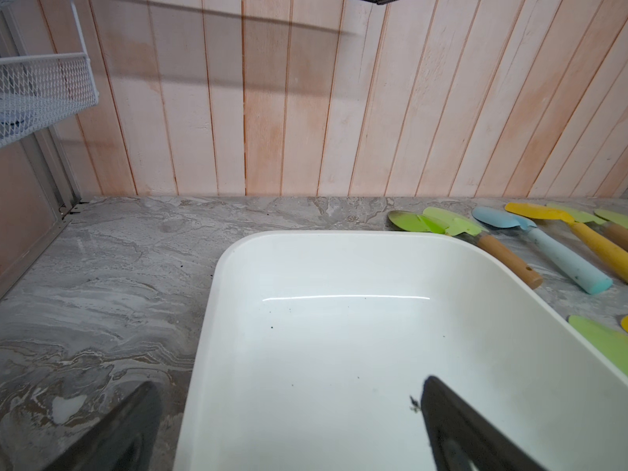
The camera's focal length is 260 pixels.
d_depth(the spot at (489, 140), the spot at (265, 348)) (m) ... 0.311
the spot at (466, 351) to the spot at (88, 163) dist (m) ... 0.524
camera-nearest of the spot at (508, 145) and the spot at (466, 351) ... spot at (466, 351)
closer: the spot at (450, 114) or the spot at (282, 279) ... spot at (282, 279)
